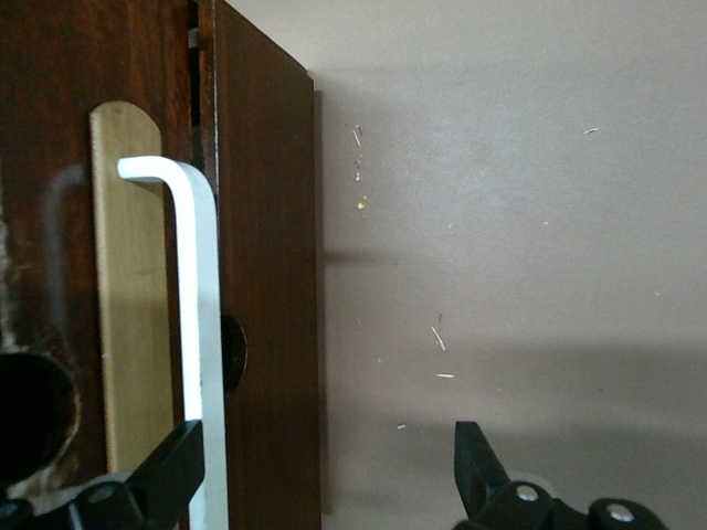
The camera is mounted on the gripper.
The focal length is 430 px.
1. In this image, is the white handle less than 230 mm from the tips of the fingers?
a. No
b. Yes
b. Yes
